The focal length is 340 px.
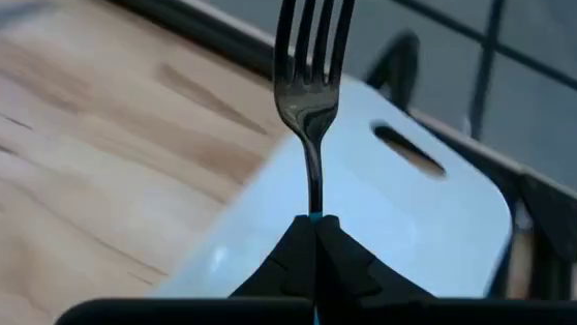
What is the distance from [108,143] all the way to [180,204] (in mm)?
69

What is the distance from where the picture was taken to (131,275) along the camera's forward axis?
0.691ft

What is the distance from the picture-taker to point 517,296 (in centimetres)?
26.2

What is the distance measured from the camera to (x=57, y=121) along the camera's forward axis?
0.235m

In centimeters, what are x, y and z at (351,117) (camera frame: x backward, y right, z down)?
(-27.9, 5.1, -3.7)

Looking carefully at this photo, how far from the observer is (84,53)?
25.8 centimetres

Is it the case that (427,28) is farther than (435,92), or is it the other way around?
(427,28)

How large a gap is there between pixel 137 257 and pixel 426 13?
170.4cm

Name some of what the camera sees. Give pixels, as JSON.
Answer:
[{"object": "fork", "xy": [310, 79]}, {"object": "white tray", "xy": [431, 208]}]

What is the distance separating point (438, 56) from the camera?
4.866ft

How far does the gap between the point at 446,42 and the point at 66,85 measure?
1.621 m

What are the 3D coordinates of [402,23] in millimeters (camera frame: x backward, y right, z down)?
(-1511, 506, -617)

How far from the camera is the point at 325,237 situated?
0.088 m

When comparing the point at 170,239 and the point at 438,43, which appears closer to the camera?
the point at 170,239

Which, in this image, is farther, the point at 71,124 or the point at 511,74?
the point at 511,74

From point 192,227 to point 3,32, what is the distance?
0.209 m

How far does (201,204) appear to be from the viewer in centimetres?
23.7

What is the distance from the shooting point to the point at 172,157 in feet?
0.802
